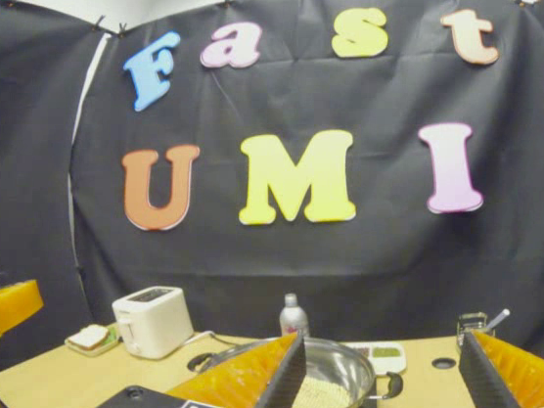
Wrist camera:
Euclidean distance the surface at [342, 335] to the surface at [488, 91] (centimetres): 98
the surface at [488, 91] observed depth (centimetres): 74
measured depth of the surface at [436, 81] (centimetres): 82
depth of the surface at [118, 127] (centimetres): 106
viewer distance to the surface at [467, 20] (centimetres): 80
